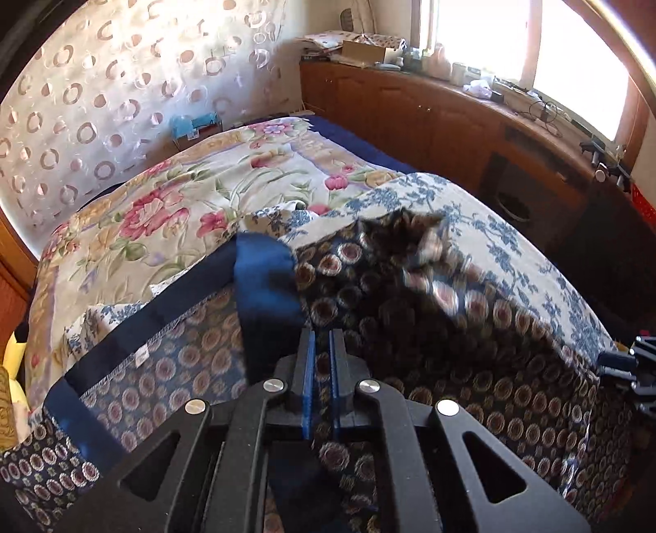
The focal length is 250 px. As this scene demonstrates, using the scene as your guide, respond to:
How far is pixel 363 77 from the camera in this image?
1162 millimetres

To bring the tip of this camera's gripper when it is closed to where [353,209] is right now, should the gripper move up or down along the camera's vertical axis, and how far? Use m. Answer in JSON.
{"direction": "up", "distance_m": 0.095}

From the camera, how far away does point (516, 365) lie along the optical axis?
0.438 feet

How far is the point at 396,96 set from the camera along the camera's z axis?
108.9 cm

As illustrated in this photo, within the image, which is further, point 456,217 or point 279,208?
point 279,208

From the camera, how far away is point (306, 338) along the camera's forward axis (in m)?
0.101

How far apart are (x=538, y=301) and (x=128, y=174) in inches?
77.76

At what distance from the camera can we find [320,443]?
114mm

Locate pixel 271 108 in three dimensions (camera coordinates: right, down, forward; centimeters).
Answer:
(-38.5, -126.1, 158.0)

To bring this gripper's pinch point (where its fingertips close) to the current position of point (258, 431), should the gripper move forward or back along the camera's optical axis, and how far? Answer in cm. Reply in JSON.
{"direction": "back", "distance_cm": 7.6}

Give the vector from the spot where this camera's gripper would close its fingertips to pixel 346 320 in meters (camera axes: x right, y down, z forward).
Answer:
(0.014, -0.009, 0.020)

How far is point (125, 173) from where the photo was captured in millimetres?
1214

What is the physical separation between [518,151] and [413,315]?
1.146m

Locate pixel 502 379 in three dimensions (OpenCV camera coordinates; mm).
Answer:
(124, 71, 133)

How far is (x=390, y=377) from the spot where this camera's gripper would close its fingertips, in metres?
0.052

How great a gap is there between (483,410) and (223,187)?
2.713 ft

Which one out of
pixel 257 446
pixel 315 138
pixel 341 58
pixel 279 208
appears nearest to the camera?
pixel 257 446

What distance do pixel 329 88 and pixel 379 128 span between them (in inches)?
20.18

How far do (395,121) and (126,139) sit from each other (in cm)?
167.5

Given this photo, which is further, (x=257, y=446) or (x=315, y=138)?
(x=315, y=138)

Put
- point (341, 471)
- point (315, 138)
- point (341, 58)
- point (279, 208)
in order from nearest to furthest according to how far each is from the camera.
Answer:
1. point (341, 471)
2. point (279, 208)
3. point (315, 138)
4. point (341, 58)

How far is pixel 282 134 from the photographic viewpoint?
980 millimetres

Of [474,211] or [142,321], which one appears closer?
[142,321]

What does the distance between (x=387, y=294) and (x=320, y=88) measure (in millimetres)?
1904

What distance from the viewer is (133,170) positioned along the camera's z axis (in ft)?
4.077

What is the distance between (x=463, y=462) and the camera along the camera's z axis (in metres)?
0.041

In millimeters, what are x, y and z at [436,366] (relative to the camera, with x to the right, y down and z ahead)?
(73, 58, 147)
